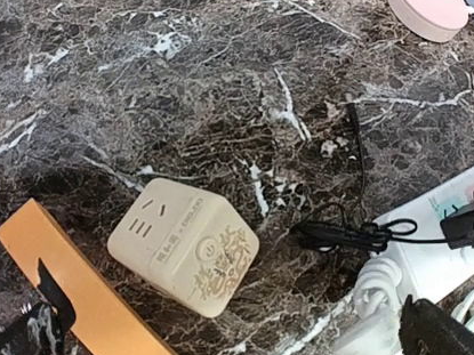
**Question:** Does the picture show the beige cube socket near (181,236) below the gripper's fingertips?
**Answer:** no

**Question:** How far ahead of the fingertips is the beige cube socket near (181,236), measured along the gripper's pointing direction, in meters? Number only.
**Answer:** 0.08

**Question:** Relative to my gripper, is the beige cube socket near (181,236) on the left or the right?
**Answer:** left

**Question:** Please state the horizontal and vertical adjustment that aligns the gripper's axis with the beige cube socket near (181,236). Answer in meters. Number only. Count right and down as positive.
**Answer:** -0.03, 0.04

